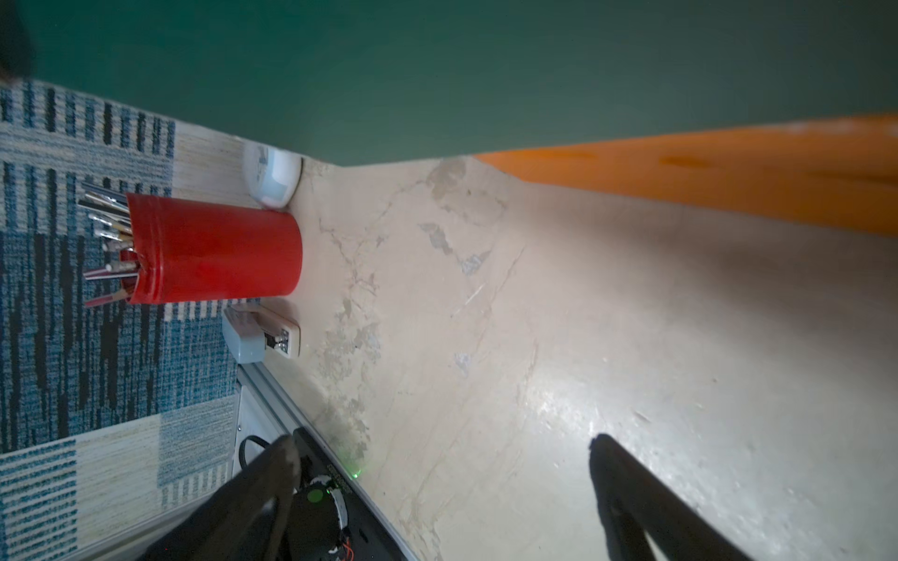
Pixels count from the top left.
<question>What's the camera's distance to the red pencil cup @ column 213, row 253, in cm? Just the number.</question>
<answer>33.2</answer>
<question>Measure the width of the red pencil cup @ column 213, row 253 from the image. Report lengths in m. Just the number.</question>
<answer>0.099</answer>
